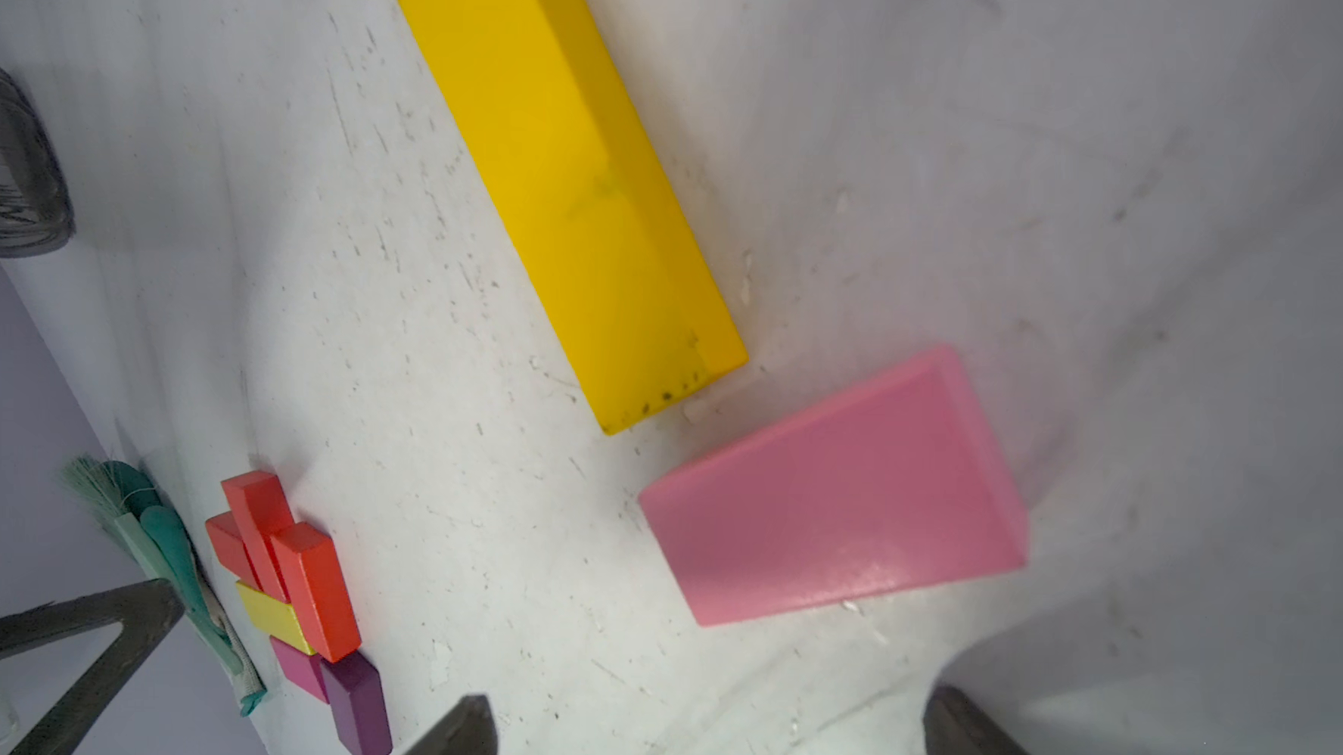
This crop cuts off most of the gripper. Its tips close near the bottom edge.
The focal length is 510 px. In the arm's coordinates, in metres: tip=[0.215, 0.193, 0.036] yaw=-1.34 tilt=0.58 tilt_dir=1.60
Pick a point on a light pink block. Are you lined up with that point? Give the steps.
Light pink block: at (833, 496)
Where the gripper would land: (769, 637)
Gap right in the picture ≈ 0.017 m
Gap up in the picture ≈ 0.044 m
Picture right, in the arm's axes = (cos(yaw), sin(yaw)) = (cos(-1.34), sin(-1.34)) = (0.229, -0.973)
Picture up, in the arm's axes = (-sin(yaw), cos(yaw)) = (0.973, 0.229)
Move = gap right * picture right + gap up * picture up = 0.017 * (0.229, -0.973) + 0.044 * (0.973, 0.229) = (0.047, -0.006) m
Goal = tip + move = (0.215, 0.193) + (0.047, -0.006) = (0.262, 0.187) m
Distance to move = sqrt(0.047^2 + (-0.006)^2) = 0.047 m
Lined up (within 0.02 m)? 0.047 >= 0.02, so no
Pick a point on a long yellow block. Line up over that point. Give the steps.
Long yellow block: at (579, 197)
Where the gripper would land: (769, 637)
Gap right in the picture ≈ -0.031 m
Gap up in the picture ≈ 0.085 m
Picture right, in the arm's axes = (cos(yaw), sin(yaw)) = (cos(-1.34), sin(-1.34)) = (0.229, -0.973)
Picture up, in the arm's axes = (-sin(yaw), cos(yaw)) = (0.973, 0.229)
Move = gap right * picture right + gap up * picture up = -0.031 * (0.229, -0.973) + 0.085 * (0.973, 0.229) = (0.076, 0.050) m
Goal = tip + move = (0.215, 0.193) + (0.076, 0.050) = (0.291, 0.243) m
Distance to move = sqrt(0.076^2 + 0.050^2) = 0.091 m
Already lined up (within 0.02 m)? 0.091 >= 0.02, so no
